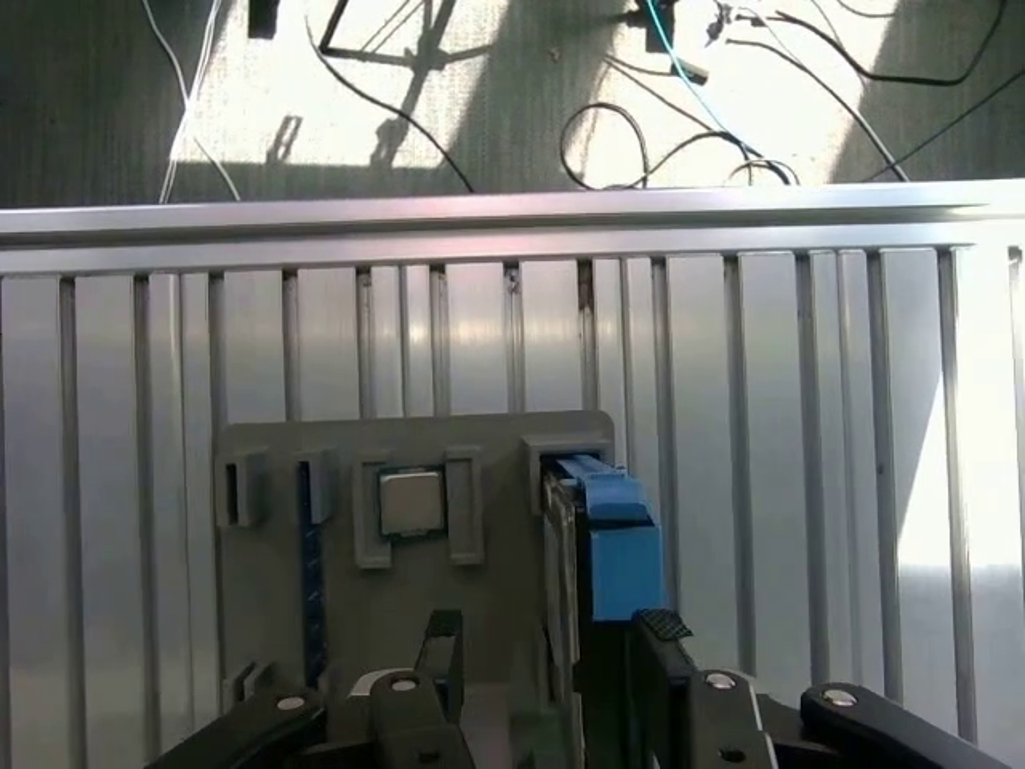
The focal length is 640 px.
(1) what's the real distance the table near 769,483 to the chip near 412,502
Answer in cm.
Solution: 19.3 centimetres.
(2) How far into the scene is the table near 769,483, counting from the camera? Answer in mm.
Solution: 346 millimetres.
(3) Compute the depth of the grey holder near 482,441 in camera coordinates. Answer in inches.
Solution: 13.1 inches.
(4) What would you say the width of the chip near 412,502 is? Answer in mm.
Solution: 32 millimetres.
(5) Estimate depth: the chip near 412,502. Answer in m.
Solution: 0.323 metres.
